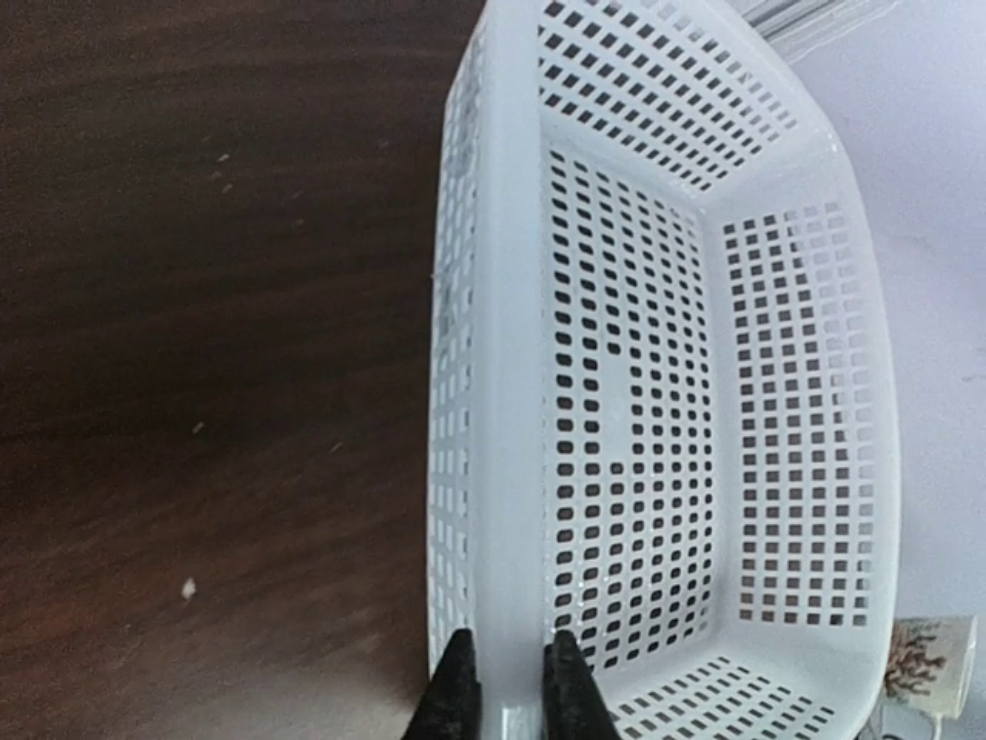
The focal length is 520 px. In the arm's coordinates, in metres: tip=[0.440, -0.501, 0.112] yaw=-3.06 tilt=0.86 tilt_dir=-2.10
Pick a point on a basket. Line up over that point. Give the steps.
Basket: pixel (663, 455)
Going straight down, the gripper lands at: (511, 654)
Gap right in the image ≈ 0.142 m
Gap up in the image ≈ 0.056 m
Image right, in the arm's axes = (cos(yaw), sin(yaw)) = (cos(-3.06), sin(-3.06)) = (-0.997, -0.082)
Image up, in the arm's axes = (-sin(yaw), cos(yaw)) = (0.082, -0.997)
Move = gap right * image right + gap up * image up = 0.142 * (-0.997, -0.082) + 0.056 * (0.082, -0.997) = (-0.137, -0.067) m
Target = tip + move = (0.440, -0.501) + (-0.137, -0.067) = (0.303, -0.568) m
Distance to move = sqrt((-0.137)^2 + (-0.067)^2) = 0.153 m
Lined up before the move (within 0.02 m)? 0.153 >= 0.02, so no
